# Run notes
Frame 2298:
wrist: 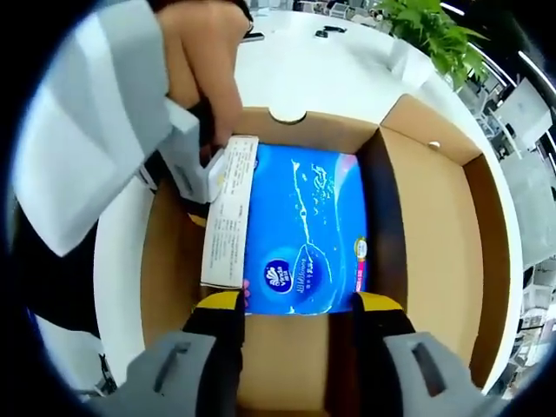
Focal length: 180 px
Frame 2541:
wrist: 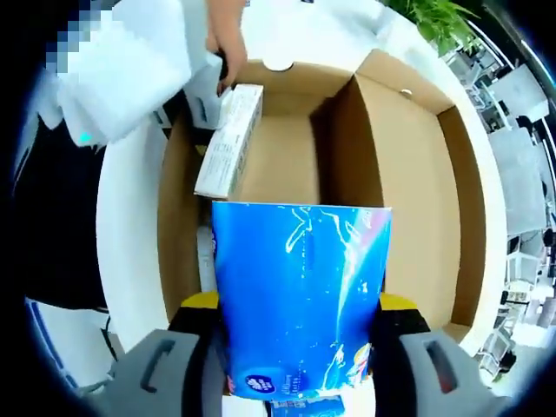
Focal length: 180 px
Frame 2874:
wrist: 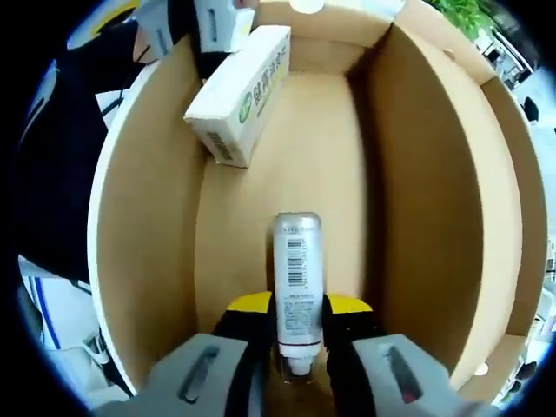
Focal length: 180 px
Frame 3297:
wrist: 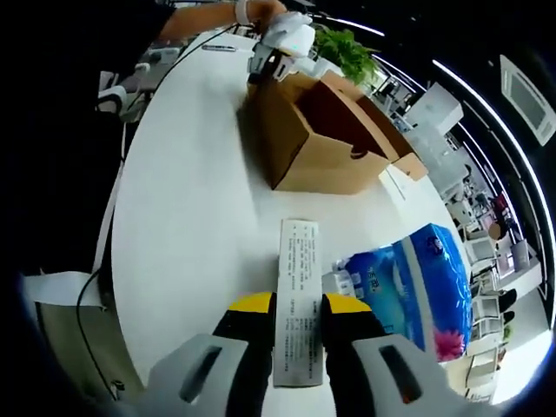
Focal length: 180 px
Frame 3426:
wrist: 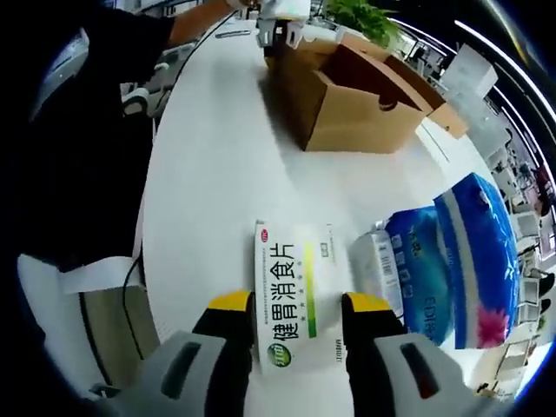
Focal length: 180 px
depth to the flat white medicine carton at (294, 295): 99 mm
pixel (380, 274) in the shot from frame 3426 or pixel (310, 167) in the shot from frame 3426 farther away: pixel (310, 167) in the shot from frame 3426
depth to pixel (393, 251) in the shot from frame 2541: 119 mm
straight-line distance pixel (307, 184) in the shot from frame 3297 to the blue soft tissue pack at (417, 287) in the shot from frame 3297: 175 mm
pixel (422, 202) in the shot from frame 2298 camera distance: 110 mm
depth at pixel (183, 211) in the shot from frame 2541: 135 mm
